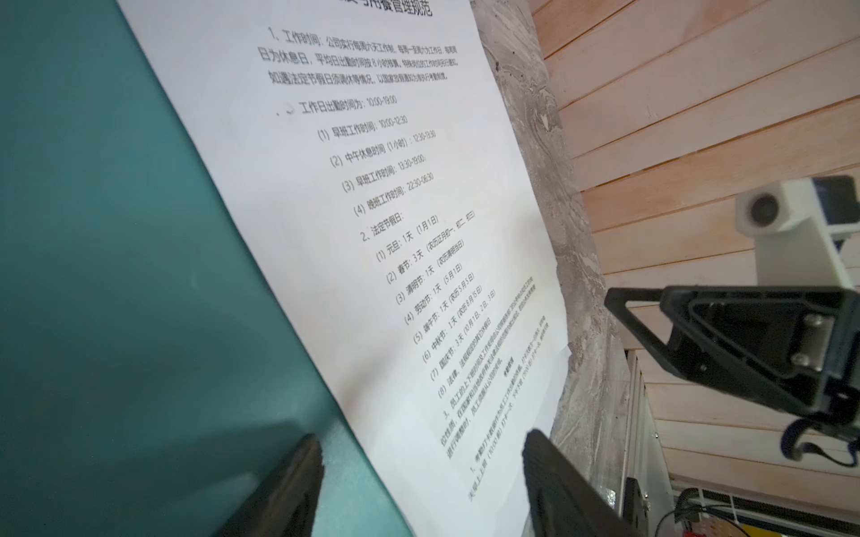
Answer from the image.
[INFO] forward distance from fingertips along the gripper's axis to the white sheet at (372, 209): 0.07 m.
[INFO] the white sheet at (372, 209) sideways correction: Left by 0.02 m.
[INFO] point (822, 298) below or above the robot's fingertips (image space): Above.
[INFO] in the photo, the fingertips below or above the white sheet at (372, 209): Below.
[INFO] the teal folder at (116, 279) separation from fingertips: 0.09 m.
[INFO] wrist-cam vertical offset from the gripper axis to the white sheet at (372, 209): Up by 0.05 m.
